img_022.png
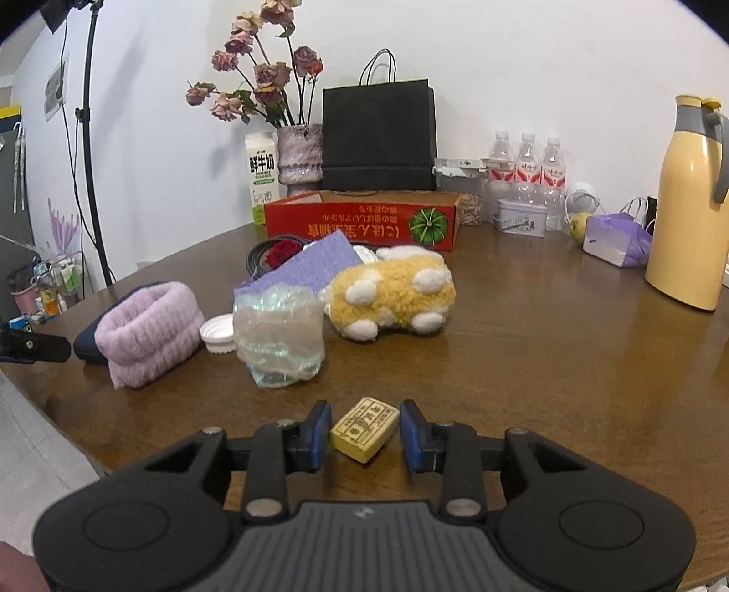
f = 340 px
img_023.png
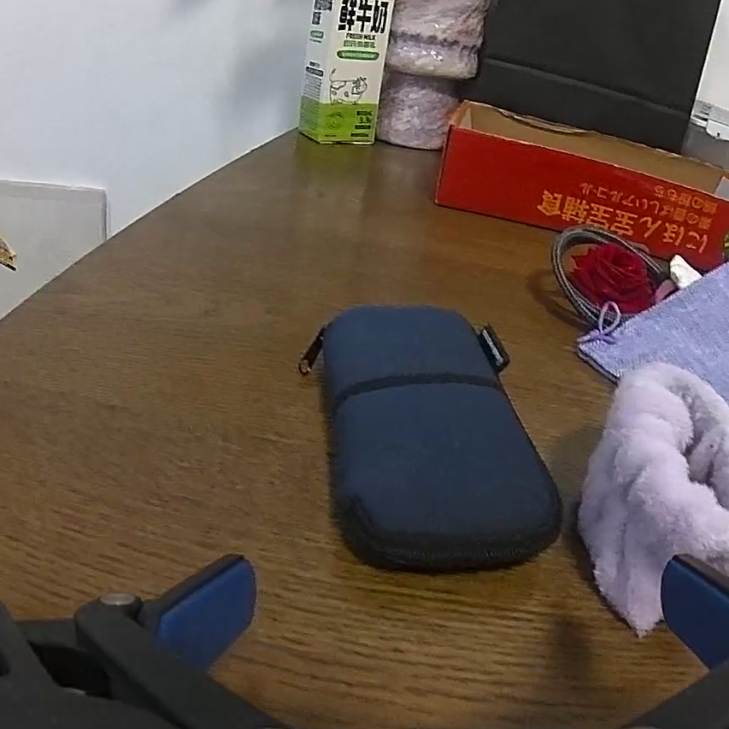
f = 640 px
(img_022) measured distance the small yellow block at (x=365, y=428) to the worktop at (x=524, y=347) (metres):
0.168
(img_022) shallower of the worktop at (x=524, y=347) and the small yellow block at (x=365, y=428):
small yellow block
